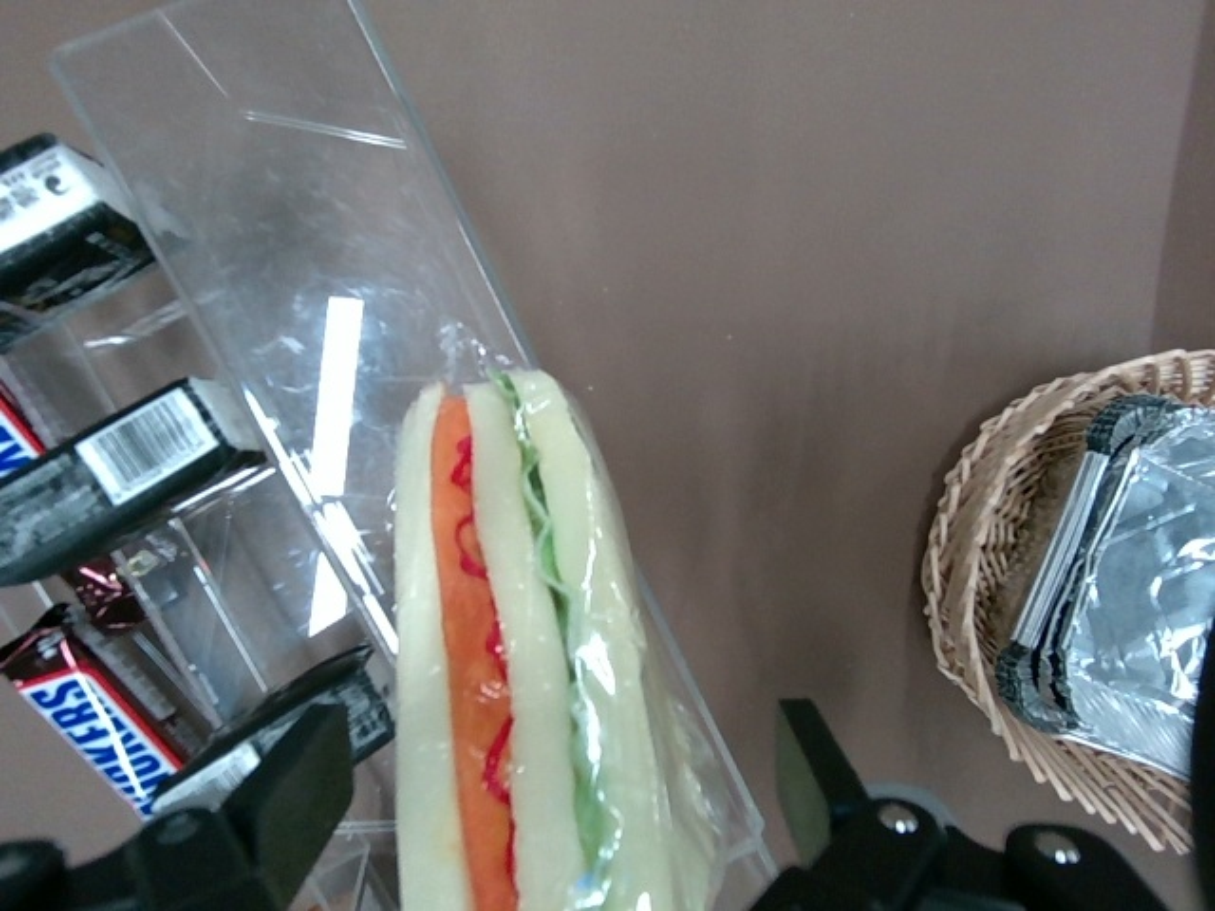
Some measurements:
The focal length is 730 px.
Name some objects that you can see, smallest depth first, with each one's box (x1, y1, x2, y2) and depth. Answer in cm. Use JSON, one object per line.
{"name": "wrapped sandwich", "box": [397, 372, 718, 911], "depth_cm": 14.0}
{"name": "chocolate bar", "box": [0, 135, 154, 349], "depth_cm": 20.0}
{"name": "clear plastic container", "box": [55, 0, 775, 909], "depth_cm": 20.2}
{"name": "chocolate bar", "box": [0, 380, 262, 585], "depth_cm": 20.2}
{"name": "chocolate bar", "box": [154, 645, 395, 814], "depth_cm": 21.5}
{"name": "chocolate bar", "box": [0, 389, 44, 478], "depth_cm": 28.4}
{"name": "chocolate bar", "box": [0, 605, 205, 816], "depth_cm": 29.9}
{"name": "wicker basket", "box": [923, 351, 1215, 852], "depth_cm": 32.6}
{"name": "clear plastic container", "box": [0, 266, 393, 826], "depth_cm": 34.0}
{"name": "silver foil packet", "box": [997, 397, 1215, 776], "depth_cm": 35.7}

